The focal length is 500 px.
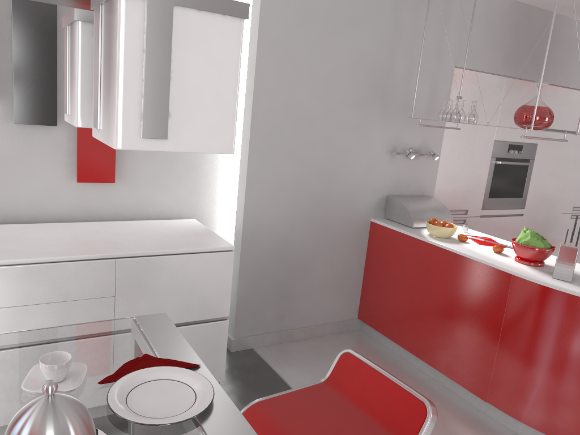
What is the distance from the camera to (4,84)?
2.53 metres

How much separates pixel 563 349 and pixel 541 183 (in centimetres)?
253

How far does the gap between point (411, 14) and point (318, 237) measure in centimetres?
166

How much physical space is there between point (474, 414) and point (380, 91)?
7.00ft

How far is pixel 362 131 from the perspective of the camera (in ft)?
11.4

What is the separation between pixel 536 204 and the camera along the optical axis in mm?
4683

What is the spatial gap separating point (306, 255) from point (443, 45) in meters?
1.82

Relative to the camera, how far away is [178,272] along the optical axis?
2510 mm

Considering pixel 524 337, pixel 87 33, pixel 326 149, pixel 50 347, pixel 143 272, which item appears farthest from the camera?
pixel 326 149

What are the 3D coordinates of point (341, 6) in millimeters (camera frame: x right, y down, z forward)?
(326, -1326, 3156)

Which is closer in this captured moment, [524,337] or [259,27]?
[524,337]

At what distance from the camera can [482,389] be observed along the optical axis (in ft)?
9.46

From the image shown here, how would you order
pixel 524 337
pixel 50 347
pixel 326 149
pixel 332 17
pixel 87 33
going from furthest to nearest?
1. pixel 326 149
2. pixel 332 17
3. pixel 524 337
4. pixel 50 347
5. pixel 87 33

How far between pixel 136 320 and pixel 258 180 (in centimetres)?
185

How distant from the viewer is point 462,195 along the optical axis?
4138mm

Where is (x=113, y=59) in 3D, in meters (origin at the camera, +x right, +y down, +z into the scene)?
(-0.13, -0.12, 0.37)

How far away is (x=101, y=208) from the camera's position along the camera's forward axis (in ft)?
9.56

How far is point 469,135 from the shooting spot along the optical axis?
4011 mm

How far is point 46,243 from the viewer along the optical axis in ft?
7.77

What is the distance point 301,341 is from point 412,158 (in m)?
1.53

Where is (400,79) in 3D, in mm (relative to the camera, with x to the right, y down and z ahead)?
(778, -973, 3529)

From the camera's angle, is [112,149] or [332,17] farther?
[332,17]
